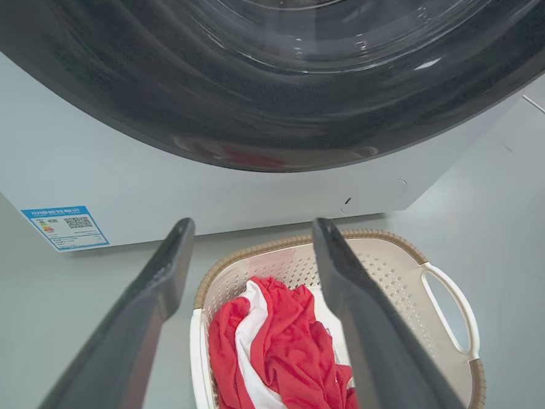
Camera-to-pixel [19, 224] range?
About 44.6 cm.
Point to the basket, then give the depth in cm.
[397, 272], 41.7 cm
